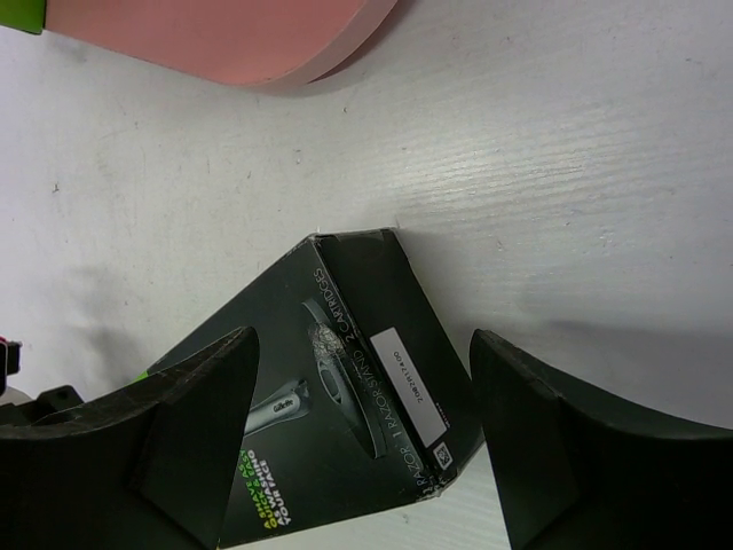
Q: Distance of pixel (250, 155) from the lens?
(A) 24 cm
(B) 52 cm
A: (A) 24 cm
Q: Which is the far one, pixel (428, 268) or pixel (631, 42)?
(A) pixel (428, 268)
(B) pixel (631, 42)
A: (A) pixel (428, 268)
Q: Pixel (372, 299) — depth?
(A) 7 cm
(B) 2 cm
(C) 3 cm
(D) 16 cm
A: (D) 16 cm
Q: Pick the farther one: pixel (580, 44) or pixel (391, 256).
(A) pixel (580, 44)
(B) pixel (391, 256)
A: (B) pixel (391, 256)
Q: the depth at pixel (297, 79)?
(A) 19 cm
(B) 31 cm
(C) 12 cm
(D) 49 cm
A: (A) 19 cm
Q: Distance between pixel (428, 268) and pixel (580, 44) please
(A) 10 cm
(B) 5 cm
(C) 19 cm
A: (A) 10 cm
